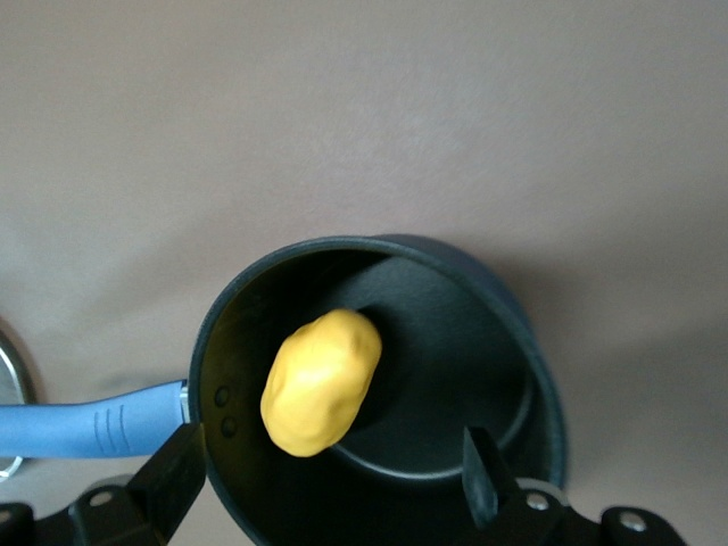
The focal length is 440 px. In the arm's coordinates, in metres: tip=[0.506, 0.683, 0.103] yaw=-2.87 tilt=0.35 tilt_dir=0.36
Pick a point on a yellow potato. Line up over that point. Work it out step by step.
Yellow potato: pixel (324, 364)
Where the gripper would land: (401, 358)
Error right in the picture ≈ -0.022 m
Error up in the picture ≈ 0.012 m
Picture right, in the arm's axes = (cos(yaw), sin(yaw)) = (cos(-2.87), sin(-2.87)) = (-0.963, -0.268)
Picture up, in the arm's axes = (-sin(yaw), cos(yaw)) = (0.268, -0.963)
Move = error right * picture right + error up * picture up = -0.022 * (-0.963, -0.268) + 0.012 * (0.268, -0.963) = (0.024, -0.006) m
New position = tip + move = (0.506, 0.683) + (0.024, -0.006) = (0.530, 0.677) m
Distance to move = sqrt(0.024^2 + (-0.006)^2) = 0.025 m
Lined up before moving (within 0.02 m)? 0.025 >= 0.02, so no
